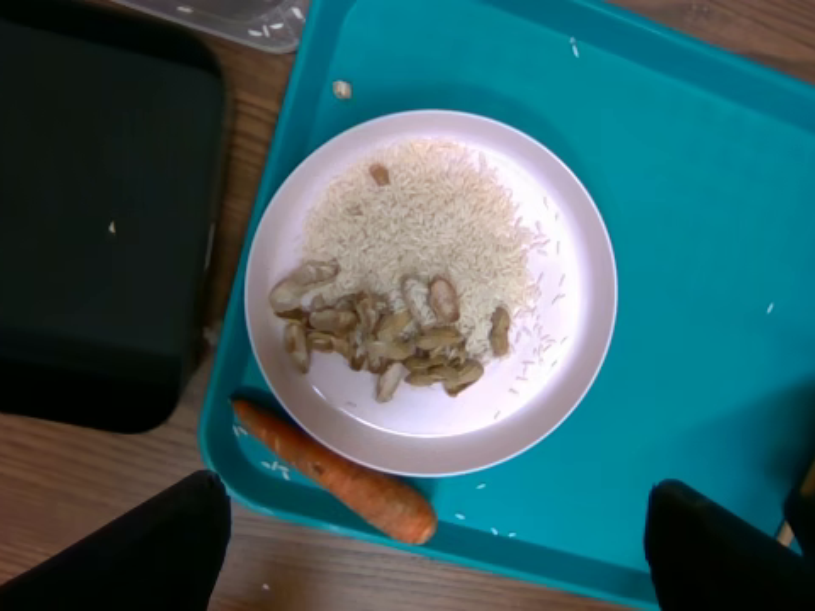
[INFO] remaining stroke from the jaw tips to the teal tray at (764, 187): 22.6 cm
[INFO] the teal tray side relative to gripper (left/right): right
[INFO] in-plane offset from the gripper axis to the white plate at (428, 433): left by 0.5 cm and down by 12.7 cm
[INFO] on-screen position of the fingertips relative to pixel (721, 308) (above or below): below
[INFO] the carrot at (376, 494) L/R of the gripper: left
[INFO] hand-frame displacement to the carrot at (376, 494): left by 3.3 cm, down by 14.6 cm and forward by 14.8 cm
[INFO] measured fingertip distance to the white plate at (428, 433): 21.6 cm
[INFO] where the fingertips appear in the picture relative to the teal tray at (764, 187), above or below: below
